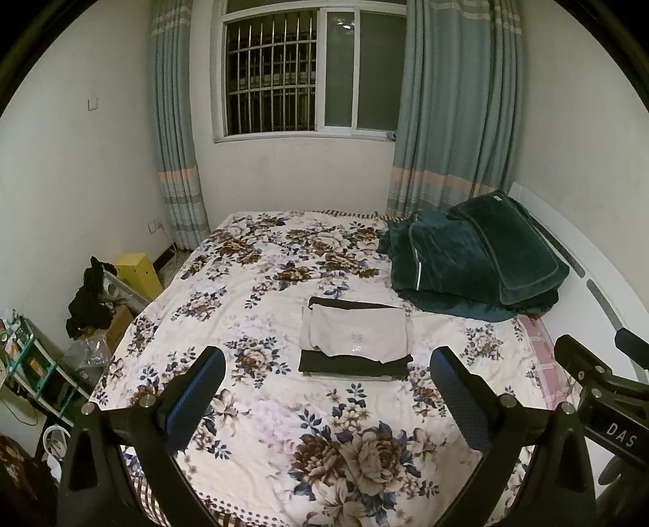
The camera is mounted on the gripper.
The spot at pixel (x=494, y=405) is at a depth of 6.7 cm.
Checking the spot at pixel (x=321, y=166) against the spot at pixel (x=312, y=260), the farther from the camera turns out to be the spot at pixel (x=321, y=166).
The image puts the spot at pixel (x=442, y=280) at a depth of 90.3 cm.
